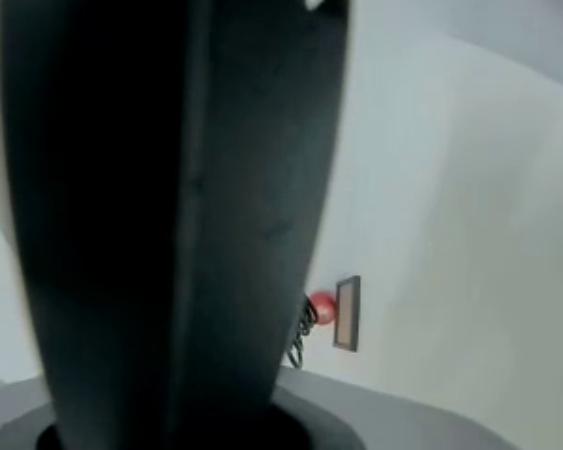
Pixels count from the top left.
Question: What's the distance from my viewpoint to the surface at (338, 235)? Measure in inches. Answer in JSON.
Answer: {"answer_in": 24.3}

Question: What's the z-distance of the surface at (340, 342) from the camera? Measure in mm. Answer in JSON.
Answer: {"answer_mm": 679}

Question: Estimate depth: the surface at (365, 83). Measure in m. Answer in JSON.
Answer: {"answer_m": 0.423}

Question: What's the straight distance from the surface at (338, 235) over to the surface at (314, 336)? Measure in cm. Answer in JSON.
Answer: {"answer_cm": 36.3}

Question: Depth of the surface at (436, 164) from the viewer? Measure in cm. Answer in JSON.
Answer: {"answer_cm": 44.8}

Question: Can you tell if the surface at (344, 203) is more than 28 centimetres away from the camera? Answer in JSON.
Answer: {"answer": true}

